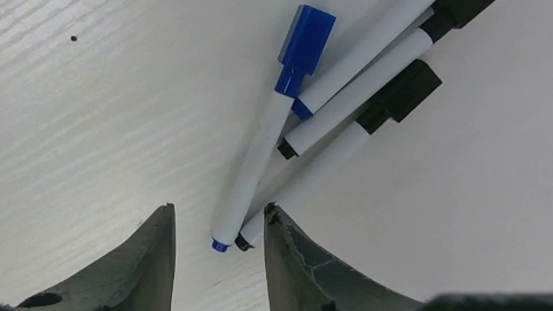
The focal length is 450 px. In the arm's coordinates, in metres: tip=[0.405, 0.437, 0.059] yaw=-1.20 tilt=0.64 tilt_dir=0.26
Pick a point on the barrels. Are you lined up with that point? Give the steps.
Barrels: at (256, 165)
Where the gripper would land if lowered straight down: (213, 177)
Gap right in the image ~ 0.017 m
Gap up in the image ~ 0.006 m
Image right, in the arm's axes = (cos(yaw), sin(yaw)) = (cos(-1.20), sin(-1.20)) = (0.362, -0.932)
Image up, in the arm's axes = (-sin(yaw), cos(yaw)) = (0.932, 0.362)
Move = gap right * image right + gap up * image up = 0.017 * (0.362, -0.932) + 0.006 * (0.932, 0.362) = (0.012, -0.014) m
Target = tip + move = (0.405, 0.437) + (0.012, -0.014) = (0.417, 0.423) m
Distance to move = sqrt(0.012**2 + (-0.014)**2) = 0.018 m
Lined up (within 0.02 m)? 0.018 < 0.02, so yes
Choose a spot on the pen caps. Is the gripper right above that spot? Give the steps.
Pen caps: at (308, 37)
Where the gripper would land if lowered straight down: (213, 177)
Gap right in the image ~ 0.034 m
Gap up in the image ~ 0.057 m
Image right, in the arm's axes = (cos(yaw), sin(yaw)) = (cos(-1.20), sin(-1.20)) = (0.362, -0.932)
Image up, in the arm's axes = (-sin(yaw), cos(yaw)) = (0.932, 0.362)
Move = gap right * image right + gap up * image up = 0.034 * (0.362, -0.932) + 0.057 * (0.932, 0.362) = (0.065, -0.011) m
Target = tip + move = (0.405, 0.437) + (0.065, -0.011) = (0.470, 0.426) m
Distance to move = sqrt(0.065**2 + (-0.011)**2) = 0.066 m
Lined up (within 0.02 m)? 0.066 >= 0.02, so no
